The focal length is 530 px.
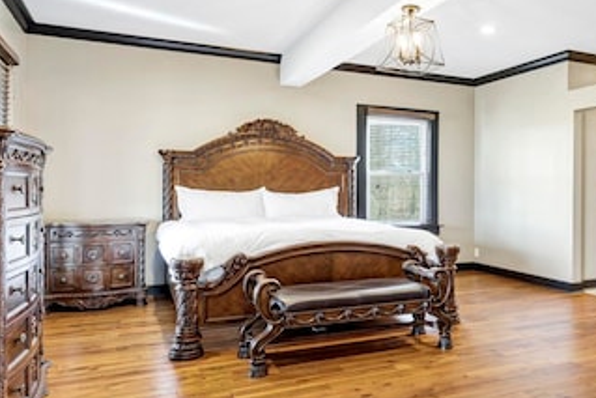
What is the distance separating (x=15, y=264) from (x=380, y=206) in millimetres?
4930

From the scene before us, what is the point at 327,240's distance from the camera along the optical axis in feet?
13.4

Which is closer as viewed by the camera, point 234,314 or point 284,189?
point 234,314

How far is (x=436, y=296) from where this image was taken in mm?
3690

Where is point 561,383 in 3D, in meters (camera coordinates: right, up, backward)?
(1.54, -1.09, -2.84)

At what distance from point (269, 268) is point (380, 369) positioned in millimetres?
1168

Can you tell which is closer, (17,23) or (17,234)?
(17,234)

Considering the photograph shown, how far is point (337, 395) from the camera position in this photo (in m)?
2.95

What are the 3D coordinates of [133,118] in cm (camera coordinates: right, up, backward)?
(-162, 84, -601)

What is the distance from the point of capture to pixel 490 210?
22.4ft

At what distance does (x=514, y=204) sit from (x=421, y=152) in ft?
4.79

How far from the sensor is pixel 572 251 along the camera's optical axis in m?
5.43

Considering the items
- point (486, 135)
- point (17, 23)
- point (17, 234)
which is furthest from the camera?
point (486, 135)

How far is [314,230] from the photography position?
4106mm

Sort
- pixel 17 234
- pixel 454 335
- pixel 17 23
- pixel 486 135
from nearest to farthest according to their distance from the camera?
pixel 17 234, pixel 454 335, pixel 17 23, pixel 486 135

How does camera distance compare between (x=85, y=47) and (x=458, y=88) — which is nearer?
(x=85, y=47)

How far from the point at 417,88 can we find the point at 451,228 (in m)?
1.98

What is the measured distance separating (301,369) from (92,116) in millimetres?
3737

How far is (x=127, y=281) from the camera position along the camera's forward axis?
5469 millimetres

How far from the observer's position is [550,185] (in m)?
5.73

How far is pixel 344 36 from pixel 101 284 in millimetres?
3193

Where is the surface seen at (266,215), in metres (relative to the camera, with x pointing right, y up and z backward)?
(-0.28, -0.18, -5.88)

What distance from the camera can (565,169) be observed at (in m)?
5.49
